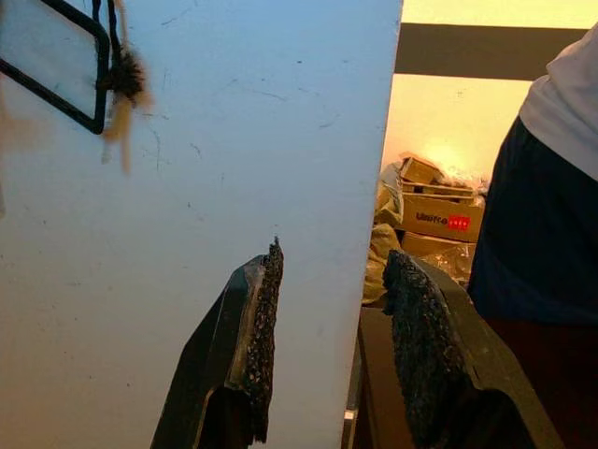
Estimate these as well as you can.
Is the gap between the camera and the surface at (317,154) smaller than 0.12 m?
no
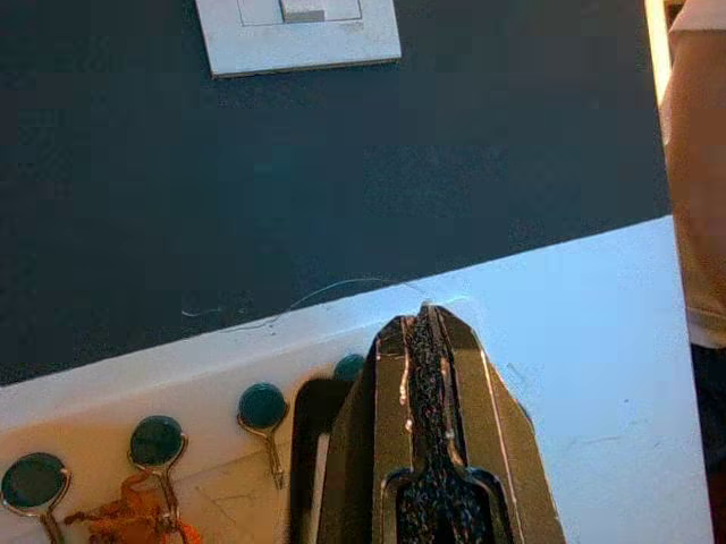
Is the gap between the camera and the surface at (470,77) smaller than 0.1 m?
no
